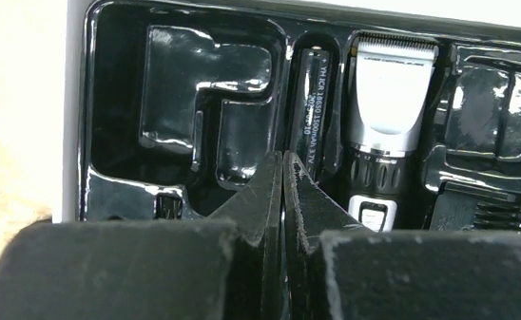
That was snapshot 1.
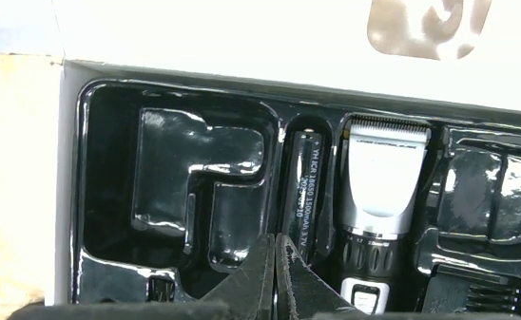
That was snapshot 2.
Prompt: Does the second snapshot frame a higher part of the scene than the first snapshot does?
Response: Yes.

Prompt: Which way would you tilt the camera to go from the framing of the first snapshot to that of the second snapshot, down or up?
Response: Up.

